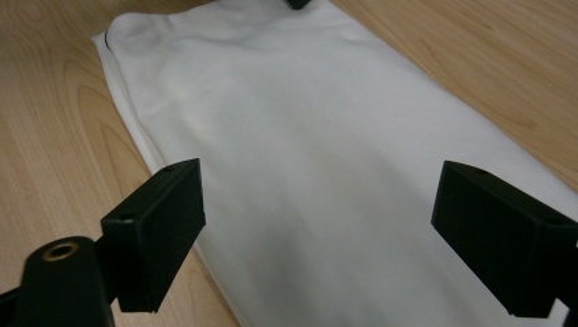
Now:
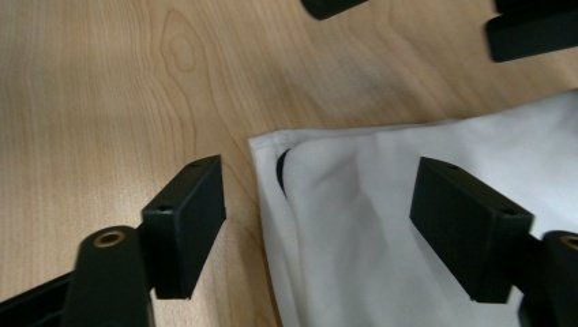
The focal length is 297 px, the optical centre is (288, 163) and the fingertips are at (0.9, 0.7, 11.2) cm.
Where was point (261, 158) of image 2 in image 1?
[98, 43]
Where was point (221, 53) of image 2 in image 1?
[62, 7]
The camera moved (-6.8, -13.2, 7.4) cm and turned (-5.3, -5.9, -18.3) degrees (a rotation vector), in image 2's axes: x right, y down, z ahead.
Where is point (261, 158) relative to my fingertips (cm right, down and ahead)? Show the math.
Same point in image 1: (98, 43)
Lens distortion: small
Corrected for the turn = (98, 43) rotated by (5.3, 5.9, 18.3) degrees = (180, -32)
Shift in y = -32 - 158 = -190 px
Pixels from centre = -32 - 163 = -195 px
Depth = (focal length × move down - pixels from centre × move ahead) / shift = (297 × (-13.2) - (-195) × 7.4) / (-190) = (-3920.4 - (-1443)) / (-190) = -2477.4 / (-190) = 13.0 cm
Right of the camera = (x - centre x) × depth / focal length = (261 - 288) × 13.0 / 297 = -1.2 cm
Down from the camera = (y - centre y) × depth / focal length = (158 - 163) × 13.0 / 297 = -0.2 cm
Offset = (right, down, depth) - fingertips = (-1.2, -0.2, 13.0) - (0.9, 0.7, 11.2) = (-2.1, -0.9, 1.8) cm
Between the fingers? no
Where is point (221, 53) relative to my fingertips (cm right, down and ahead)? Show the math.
Same point in image 1: (62, 7)
Lens distortion: small
Corrected for the turn = (62, 7) rotated by (5.3, 5.9, 18.3) degrees = (157, -78)
Shift in y = -78 - 53 = -131 px
Pixels from centre = -78 - 163 = -241 px
Depth = (focal length × move down - pixels from centre × move ahead) / shift = (297 × (-13.2) - (-241) × 7.4) / (-131) = (-3920.4 - (-1783.4)) / (-131) = -2137 / (-131) = 16.3 cm
Right of the camera = (x - centre x) × depth / focal length = (221 - 288) × 16.3 / 297 = -3.7 cm
Down from the camera = (y - centre y) × depth / focal length = (53 - 163) × 16.3 / 297 = -6.0 cm
Offset = (right, down, depth) - fingertips = (-3.7, -6.0, 16.3) - (0.9, 0.7, 11.2) = (-4.6, -6.7, 5.1) cm
Between the fingers? no
